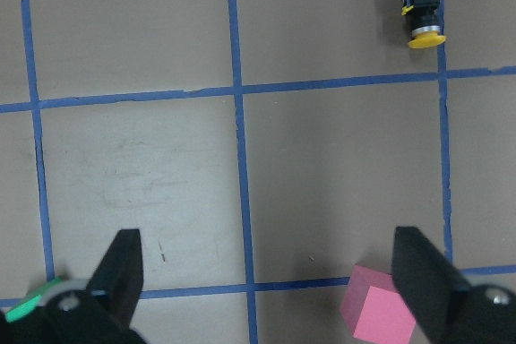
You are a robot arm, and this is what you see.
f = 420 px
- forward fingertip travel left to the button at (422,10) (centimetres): 32.9
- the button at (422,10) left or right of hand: right
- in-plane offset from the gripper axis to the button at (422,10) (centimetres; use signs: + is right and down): (18.3, -11.1)
